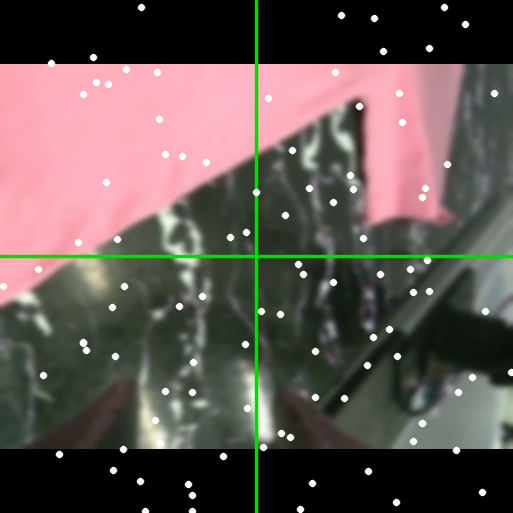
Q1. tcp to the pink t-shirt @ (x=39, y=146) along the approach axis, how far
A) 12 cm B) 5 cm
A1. A

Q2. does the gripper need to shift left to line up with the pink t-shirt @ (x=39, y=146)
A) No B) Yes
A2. B

